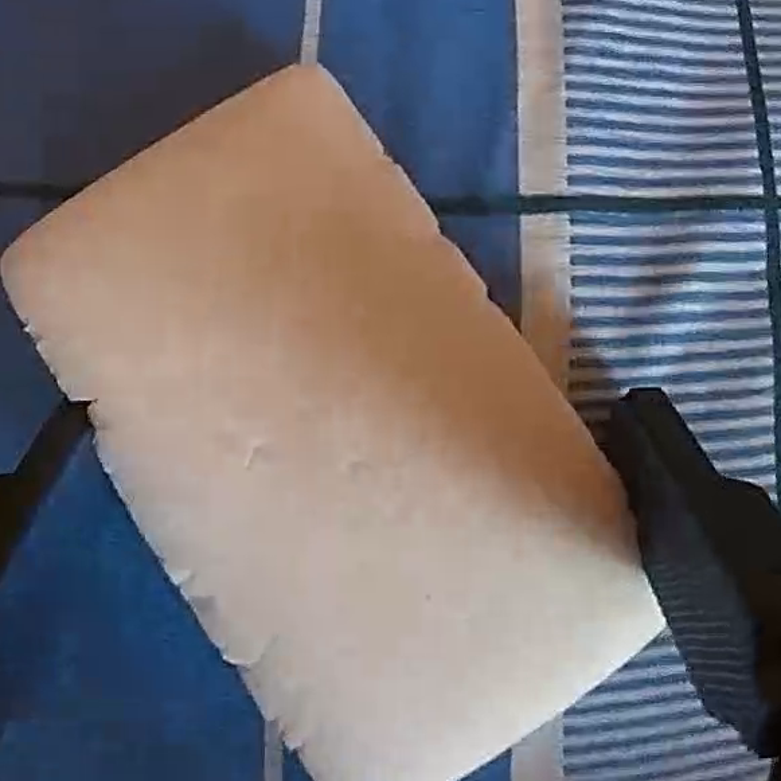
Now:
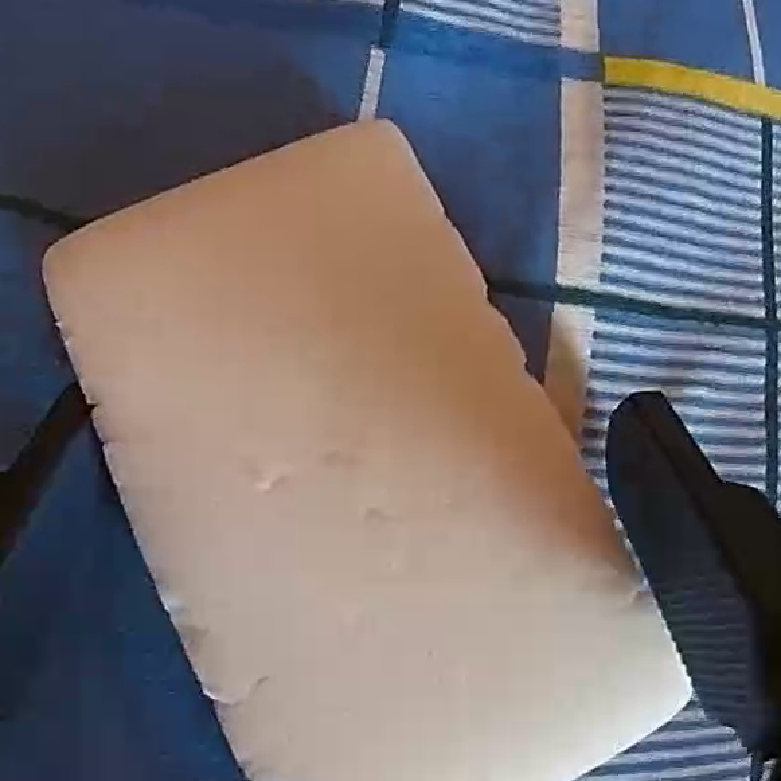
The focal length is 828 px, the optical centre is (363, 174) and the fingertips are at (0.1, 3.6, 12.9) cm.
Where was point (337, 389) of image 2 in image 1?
[304, 355]
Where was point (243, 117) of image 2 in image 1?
[194, 60]
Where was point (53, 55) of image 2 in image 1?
out of view
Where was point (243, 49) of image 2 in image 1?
out of view
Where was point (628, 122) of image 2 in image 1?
[588, 11]
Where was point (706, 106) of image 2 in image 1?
out of view
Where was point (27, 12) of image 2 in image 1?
out of view
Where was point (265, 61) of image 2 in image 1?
[206, 1]
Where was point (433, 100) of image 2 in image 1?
[379, 14]
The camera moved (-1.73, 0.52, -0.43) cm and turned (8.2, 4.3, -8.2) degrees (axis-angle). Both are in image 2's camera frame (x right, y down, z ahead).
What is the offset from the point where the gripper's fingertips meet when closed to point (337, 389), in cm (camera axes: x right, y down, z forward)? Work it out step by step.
Same point in image 1: (304, 355)
Lens distortion: small
Without the rotation = (304, 355) rotated by (-8.2, -4.3, 8.2) degrees = (202, 471)
Shift in x = 202 − 337 = -135 px
Pixels from centre = 202 − 363 = -161 px
Depth = (focal length × move right − pixels from centre × move ahead) ÷ shift = (828 × (-1.73) − (-161) × (-0.43)) ÷ (-135) = (-1432.44 − 69.23) ÷ (-135) = -1501.67 ÷ (-135) = 11.1 cm
Right of the camera = (x − centre x) × depth ÷ focal length = (337 − 363) × 11.1 ÷ 828 = -0.3 cm
Down from the camera = (y − centre y) × depth ÷ focal length = (389 − 174) × 11.1 ÷ 828 = 2.9 cm
Offset = (right, down, depth) − fingertips = (-0.3, 2.9, 11.1) − (0.1, 3.6, 12.9) = (-0.4, -0.7, -1.8) cm
Would closing now pinch that exact spot? maybe
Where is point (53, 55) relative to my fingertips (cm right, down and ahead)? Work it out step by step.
Same point in image 1: out of view, so can't triangulate
Estimated depth ≈ 13.6 cm
Right of the camera ≈ -5.4 cm
Down from the camera ≈ -2.1 cm
Offset = (right, down, depth) − fingertips = (-5.4, -2.1, 13.6) − (0.1, 3.6, 12.9) = (-5.5, -5.7, 0.7) cm
Would closing now pinch that exact spot? no
